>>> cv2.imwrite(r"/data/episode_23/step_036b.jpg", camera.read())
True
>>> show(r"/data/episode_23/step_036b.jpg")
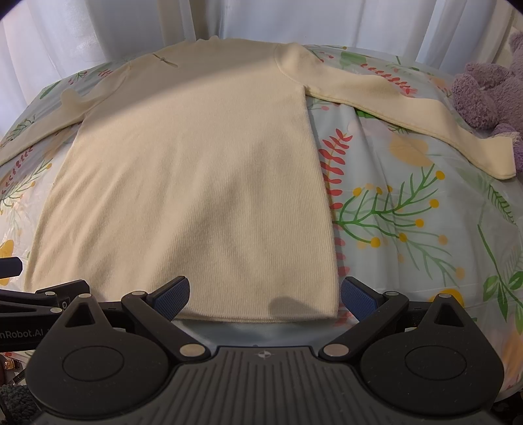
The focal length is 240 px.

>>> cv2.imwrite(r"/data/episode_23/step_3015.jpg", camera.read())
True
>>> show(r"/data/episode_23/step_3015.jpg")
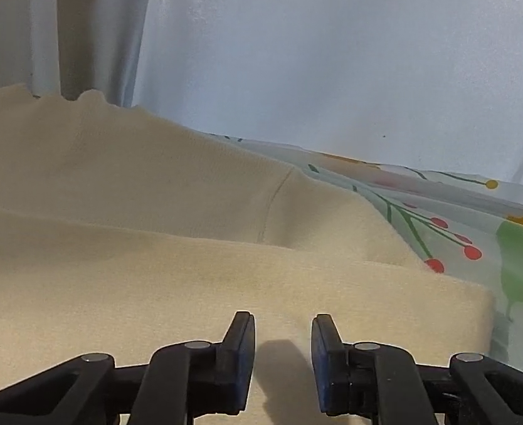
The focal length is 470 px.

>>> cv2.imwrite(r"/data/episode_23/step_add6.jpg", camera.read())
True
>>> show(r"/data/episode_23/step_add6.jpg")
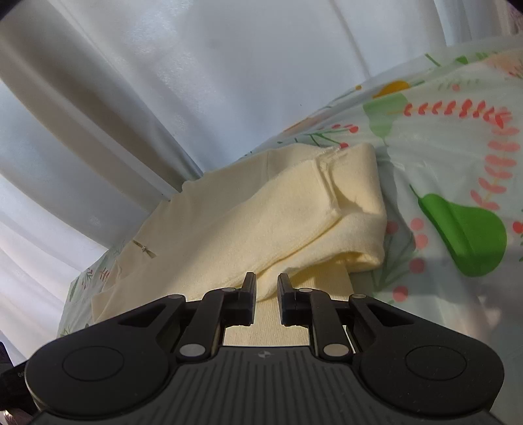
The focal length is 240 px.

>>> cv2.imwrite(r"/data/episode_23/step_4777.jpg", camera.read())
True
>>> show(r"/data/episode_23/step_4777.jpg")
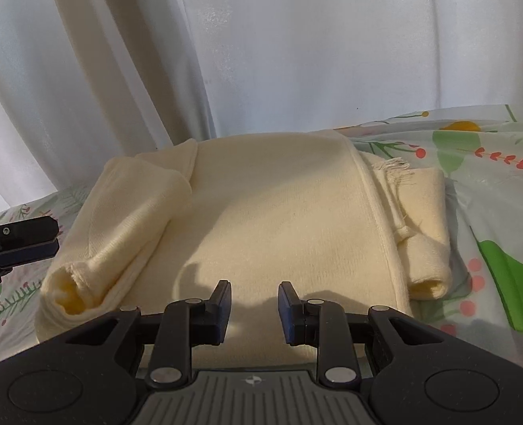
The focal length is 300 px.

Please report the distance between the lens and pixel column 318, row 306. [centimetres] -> 9.3
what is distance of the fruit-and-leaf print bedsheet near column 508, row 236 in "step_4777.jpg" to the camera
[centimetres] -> 17.6
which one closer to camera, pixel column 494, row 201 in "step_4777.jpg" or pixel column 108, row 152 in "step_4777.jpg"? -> pixel column 494, row 201 in "step_4777.jpg"
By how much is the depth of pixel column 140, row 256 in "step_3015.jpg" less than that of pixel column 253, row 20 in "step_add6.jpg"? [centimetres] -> 4.5
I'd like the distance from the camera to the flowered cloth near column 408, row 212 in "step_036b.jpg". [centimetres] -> 24.7
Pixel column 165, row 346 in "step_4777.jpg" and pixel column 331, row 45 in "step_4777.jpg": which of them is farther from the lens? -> pixel column 331, row 45 in "step_4777.jpg"
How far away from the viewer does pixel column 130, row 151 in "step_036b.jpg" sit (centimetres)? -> 28.6
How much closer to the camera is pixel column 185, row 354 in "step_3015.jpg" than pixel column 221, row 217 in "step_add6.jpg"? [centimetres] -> 19.3
